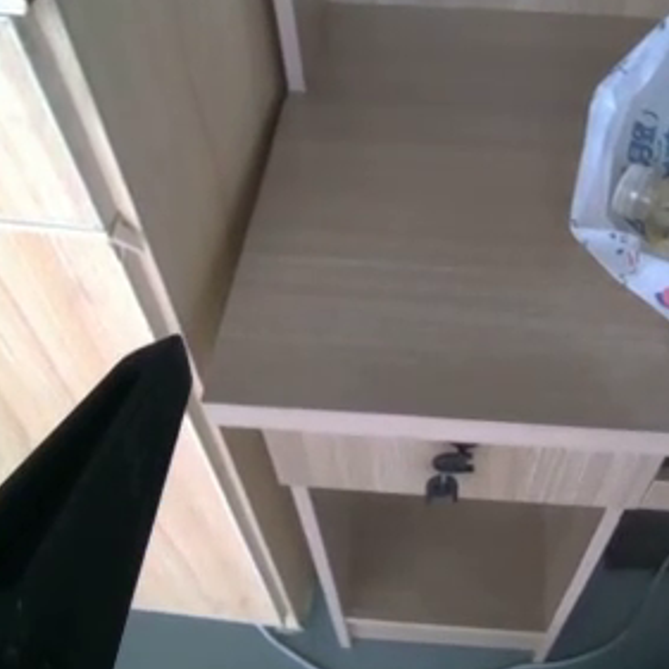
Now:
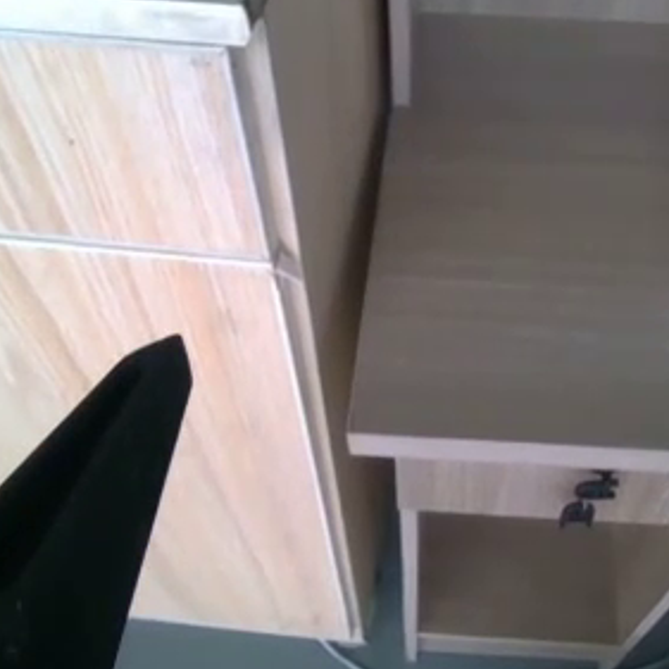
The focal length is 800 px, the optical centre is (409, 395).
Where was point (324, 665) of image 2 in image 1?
[263, 651]
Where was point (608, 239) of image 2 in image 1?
[482, 219]
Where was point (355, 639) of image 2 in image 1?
[289, 624]
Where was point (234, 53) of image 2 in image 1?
[19, 22]
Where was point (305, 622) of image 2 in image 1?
[234, 605]
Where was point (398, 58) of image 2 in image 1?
[287, 44]
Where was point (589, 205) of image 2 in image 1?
[468, 188]
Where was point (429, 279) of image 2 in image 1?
[301, 257]
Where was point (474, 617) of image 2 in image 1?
[404, 604]
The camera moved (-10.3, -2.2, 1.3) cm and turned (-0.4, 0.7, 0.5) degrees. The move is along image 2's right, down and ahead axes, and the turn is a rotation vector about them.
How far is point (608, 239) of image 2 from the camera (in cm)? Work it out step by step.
Match in image 1: (482, 219)
Lens distortion: small
Corrected for the turn = (482, 219) rotated by (0.4, -0.7, -0.5) degrees = (471, 213)
Parallax in x = 471 - 608 = -137 px
Pixels from centre = 471 - 409 = 62 px
Depth = (focal length * move right - pixels from centre * move ahead) / parallax = (800 * (-10.3) - 62 * 1.3) / (-137) = (-8240 - 80.6) / (-137) = -8320.6 / (-137) = 60.7 cm
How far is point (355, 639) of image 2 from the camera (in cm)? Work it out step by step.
Match in image 1: (289, 624)
Lens distortion: small
Corrected for the turn = (289, 624) rotated by (0.4, -0.7, -0.5) degrees = (281, 619)
Parallax in x = 281 - 355 = -74 px
Pixels from centre = 281 - 409 = -128 px
Depth = (focal length * move right - pixels from centre * move ahead) / parallax = (800 * (-10.3) - (-128) * 1.3) / (-74) = (-8240 - (-166.4)) / (-74) = -8073.6 / (-74) = 109.1 cm
